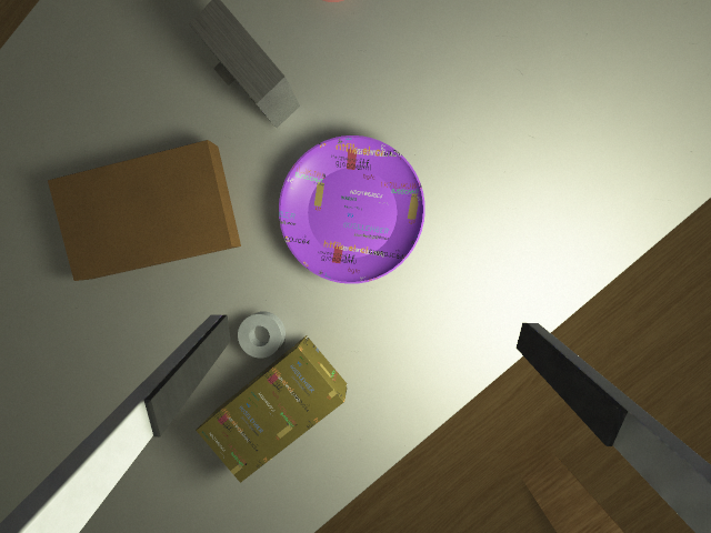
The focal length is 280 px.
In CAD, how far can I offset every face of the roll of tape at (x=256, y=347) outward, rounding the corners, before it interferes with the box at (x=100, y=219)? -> About 106 mm
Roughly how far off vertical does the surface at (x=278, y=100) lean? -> About 0°
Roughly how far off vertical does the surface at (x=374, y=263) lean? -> About 58°
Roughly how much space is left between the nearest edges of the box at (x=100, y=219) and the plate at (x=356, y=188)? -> About 76 mm
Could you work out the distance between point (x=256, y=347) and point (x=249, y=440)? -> About 129 mm
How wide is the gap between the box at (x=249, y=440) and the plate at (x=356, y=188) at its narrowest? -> About 98 mm
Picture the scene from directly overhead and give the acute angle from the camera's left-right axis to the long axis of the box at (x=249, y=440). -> About 40°
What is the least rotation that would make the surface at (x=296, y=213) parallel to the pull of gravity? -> About 58°
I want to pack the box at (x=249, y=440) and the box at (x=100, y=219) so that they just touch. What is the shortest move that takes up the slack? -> About 172 mm
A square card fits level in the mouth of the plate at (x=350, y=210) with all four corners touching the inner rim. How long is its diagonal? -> About 201 mm
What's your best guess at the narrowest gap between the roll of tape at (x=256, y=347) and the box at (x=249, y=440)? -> About 12 mm
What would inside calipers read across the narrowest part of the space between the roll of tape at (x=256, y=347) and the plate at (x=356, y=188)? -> About 95 mm
